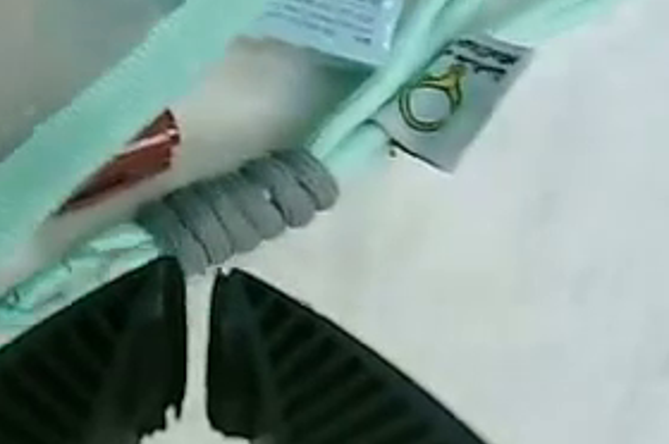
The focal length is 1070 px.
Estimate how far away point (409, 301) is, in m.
0.224
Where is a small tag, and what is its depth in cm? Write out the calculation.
Location: (440, 113)
Edge pixels: (410, 150), (488, 39)
Size in the image = √((488 − 410)² + (150 − 39)²) = 136 px
Real size ≈ 2.9 cm
Distance from the camera = focal length × real size ÷ size in the image = 1070 × 2.9 ÷ 136 = 22.8 cm
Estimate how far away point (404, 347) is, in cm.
22.4
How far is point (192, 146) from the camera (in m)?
0.219
